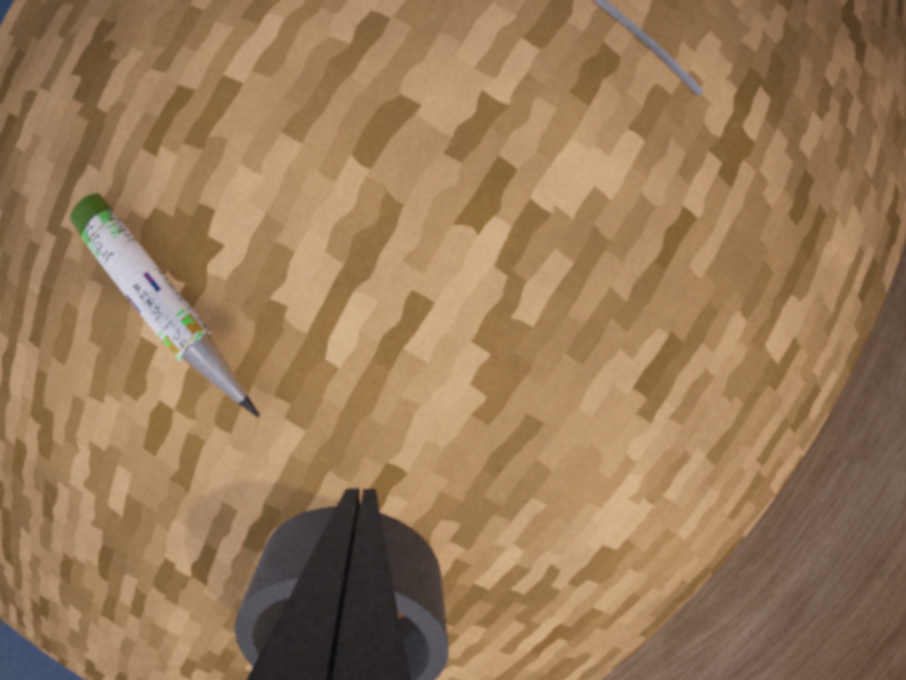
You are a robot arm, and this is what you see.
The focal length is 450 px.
**Question:** Would moving the gripper 0.037 m in its pointing direction leave it still before the marker? Answer yes or no.
**Answer:** Yes.

**Question:** Which of the driver bit and the surface at (837, 204) is closer to the fingertips?
**Answer:** driver bit

**Question:** the surface at (421, 669) relative to the jaws, all three axes please
Measure in m.
**Answer:** right: 0.018 / down: 0.114 / forward: 0.033

**Question:** If the end effector travels 0.06 m straight along where it's pointed, does it stop short of the surface at (871, 529)? Answer yes or no.
**Answer:** Yes.

**Question:** Verify: TCP axis passes within 0.043 m of the marker. Answer yes or no.
**Answer:** No.

**Question:** how much to nudge the hand left or right for the surface at (871, 529)
Measure in m.
**Answer:** right: 0.411

